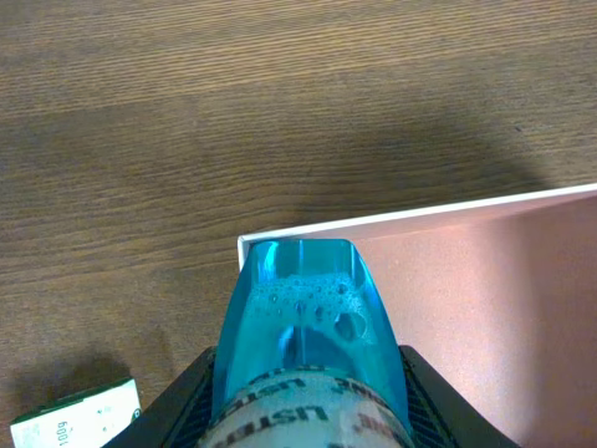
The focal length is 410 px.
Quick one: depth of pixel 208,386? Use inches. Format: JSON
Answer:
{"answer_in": 3}
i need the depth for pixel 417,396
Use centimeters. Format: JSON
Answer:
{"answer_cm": 7}
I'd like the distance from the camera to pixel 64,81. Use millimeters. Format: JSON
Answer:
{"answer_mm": 254}
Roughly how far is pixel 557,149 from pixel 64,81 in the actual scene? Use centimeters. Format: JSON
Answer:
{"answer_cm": 31}
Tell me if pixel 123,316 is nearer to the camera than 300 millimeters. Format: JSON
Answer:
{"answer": true}
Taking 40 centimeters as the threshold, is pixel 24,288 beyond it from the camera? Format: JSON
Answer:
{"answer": false}
